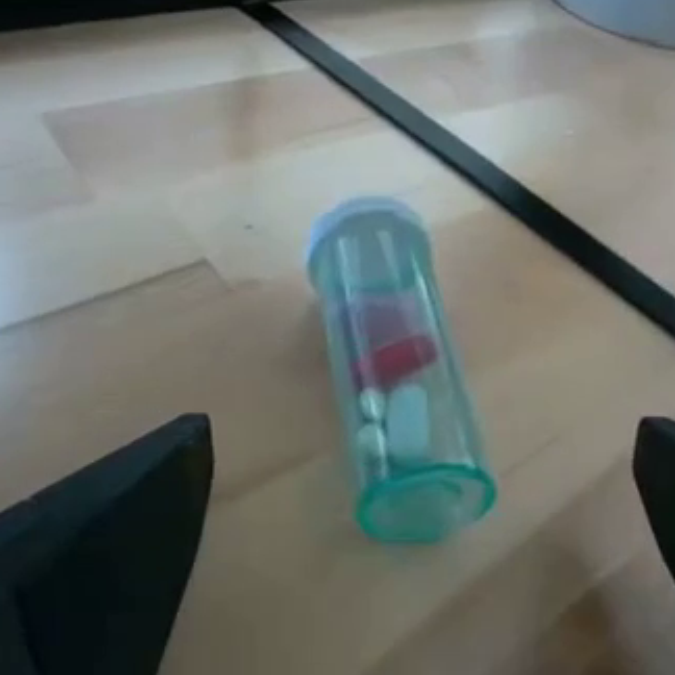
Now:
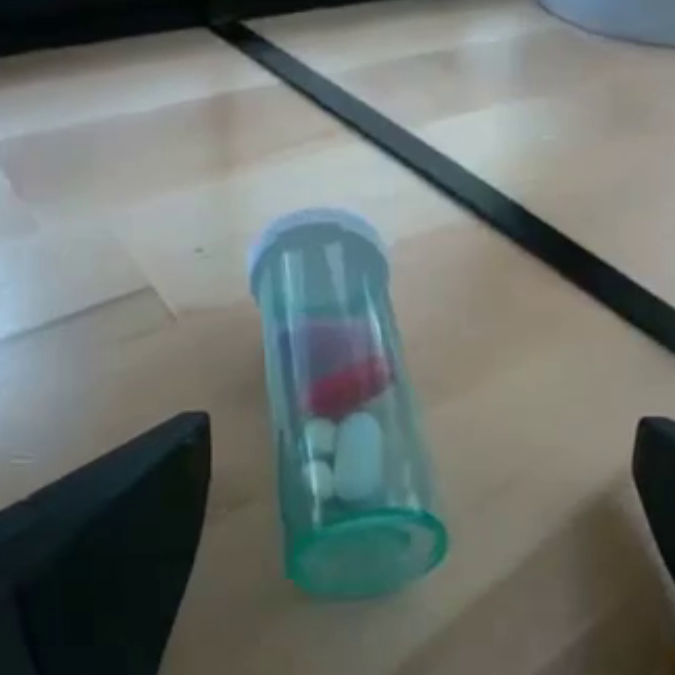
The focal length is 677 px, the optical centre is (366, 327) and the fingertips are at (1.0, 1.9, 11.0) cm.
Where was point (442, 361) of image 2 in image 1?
[471, 339]
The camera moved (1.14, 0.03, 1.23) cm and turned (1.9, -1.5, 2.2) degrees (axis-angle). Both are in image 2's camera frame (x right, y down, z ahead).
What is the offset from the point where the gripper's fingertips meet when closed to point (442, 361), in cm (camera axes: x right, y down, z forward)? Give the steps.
Match in image 1: (471, 339)
Lens distortion: small
Without the rotation = (471, 339) rotated by (-1.9, 1.5, -2.2) degrees = (490, 357)
Parallax in x = 490 - 442 = 48 px
Pixels from centre = 490 - 366 = 124 px
Depth = (focal length * move right - pixels from centre * move ahead) / parallax = (677 * 1.14 - 124 * 1.23) / 48 = (771.78 - 152.52) / 48 = 619.26 / 48 = 12.9 cm
Right of the camera = (x - centre x) * depth / focal length = (442 - 366) * 12.9 / 677 = 1.4 cm
Down from the camera = (y - centre y) * depth / focal length = (361 - 327) * 12.9 / 677 = 0.6 cm
From the fingertips = (right, down, depth) - fingertips = (1.4, 0.6, 12.9) - (1.0, 1.9, 11.0) = (0.4, -1.3, 1.9) cm
Would the fingertips close on that exact spot? no
